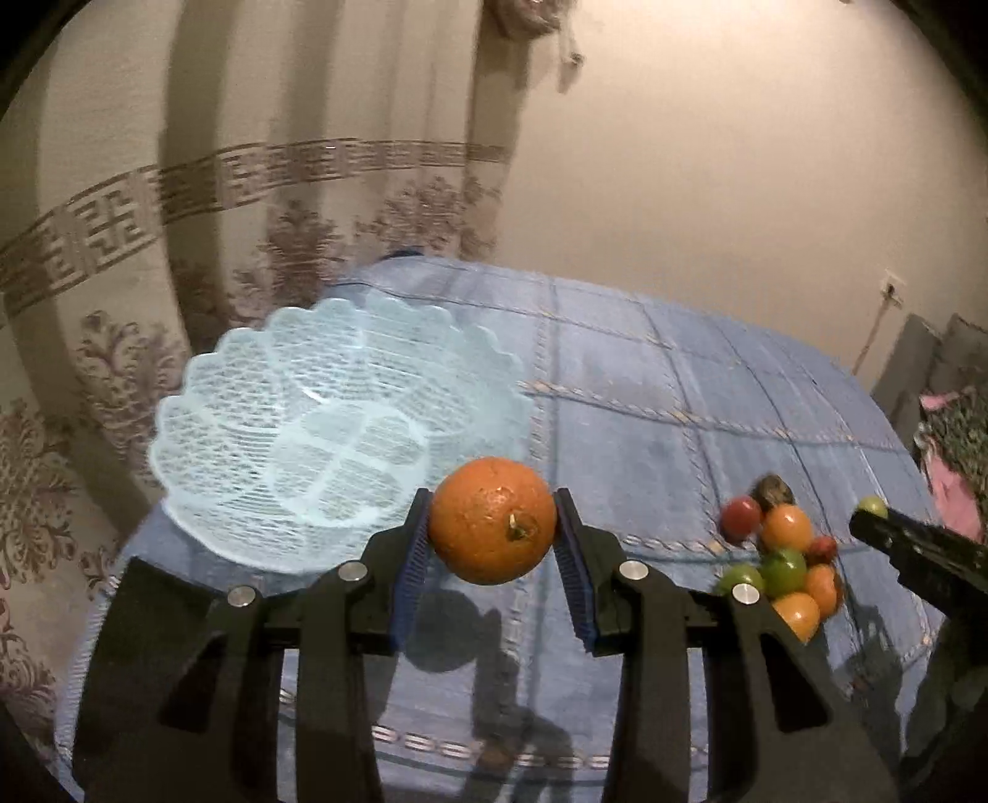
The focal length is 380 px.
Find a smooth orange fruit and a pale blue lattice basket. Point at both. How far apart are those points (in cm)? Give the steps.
Smooth orange fruit: at (492, 519), depth ≈ 9.7 cm
Pale blue lattice basket: at (300, 438), depth ≈ 23.1 cm
Gap in the image plane ≈ 12.8 cm
Depth gap = 23.1 - 9.7 = 13.4 cm
Straight-line distance = sqrt(gap in the image plane^2 + depth gap^2) = sqrt(12.8^2 + 13.4^2) = 18.5 cm
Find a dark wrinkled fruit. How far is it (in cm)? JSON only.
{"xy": [770, 491], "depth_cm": 21.9}
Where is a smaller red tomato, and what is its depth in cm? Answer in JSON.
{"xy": [742, 514], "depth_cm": 20.1}
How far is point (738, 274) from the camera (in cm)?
97.9
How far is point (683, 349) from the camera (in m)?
0.402
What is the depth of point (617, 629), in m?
0.063
